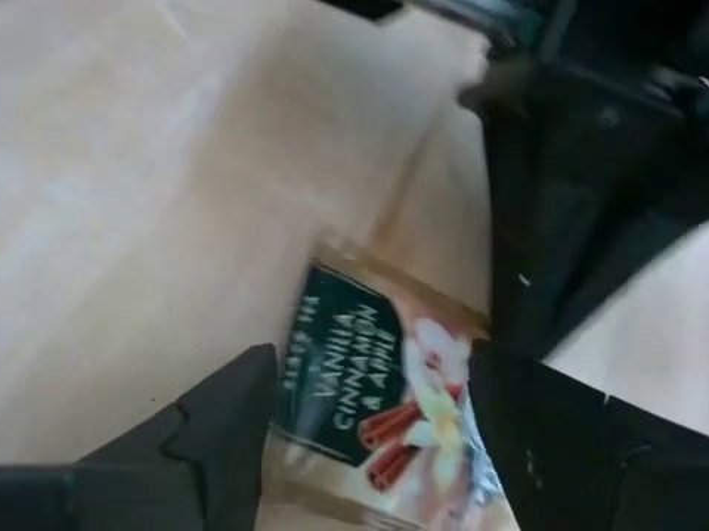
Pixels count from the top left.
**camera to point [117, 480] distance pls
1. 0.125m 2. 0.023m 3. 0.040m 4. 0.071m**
3

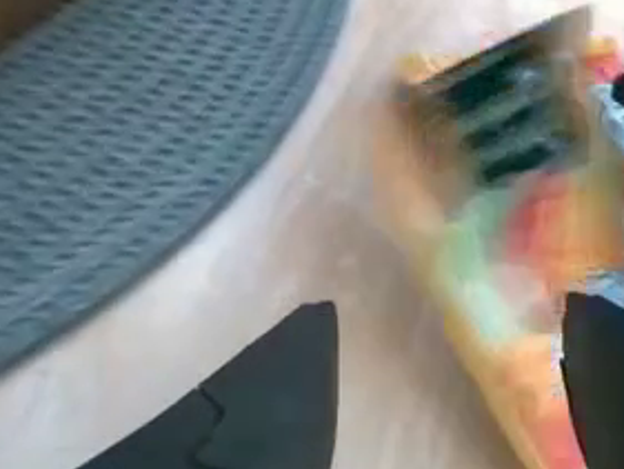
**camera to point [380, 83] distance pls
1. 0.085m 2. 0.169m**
2

